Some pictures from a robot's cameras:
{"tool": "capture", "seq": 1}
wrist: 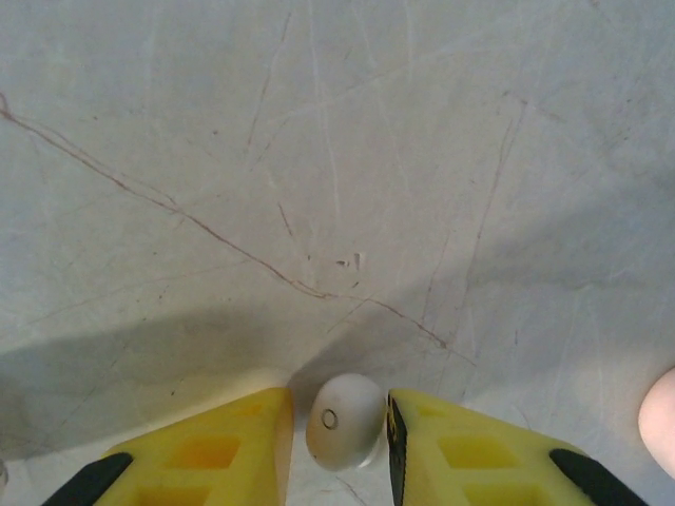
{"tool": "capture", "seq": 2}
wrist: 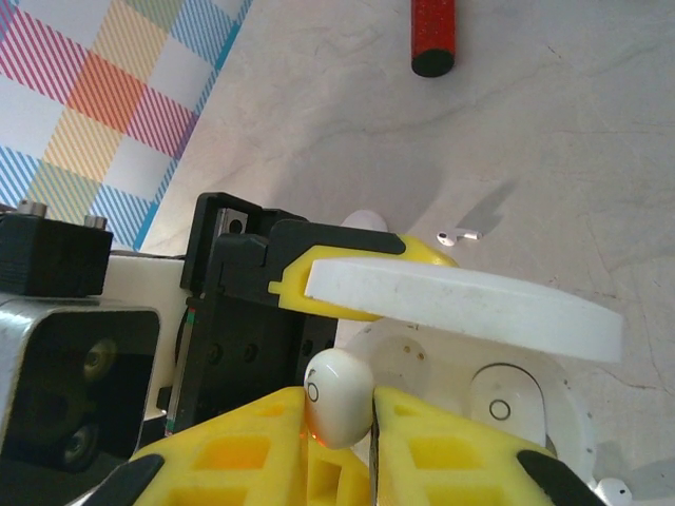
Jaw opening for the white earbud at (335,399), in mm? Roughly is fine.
It's about 13 millimetres across.
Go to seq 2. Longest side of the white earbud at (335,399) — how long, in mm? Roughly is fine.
Approximately 20 millimetres.
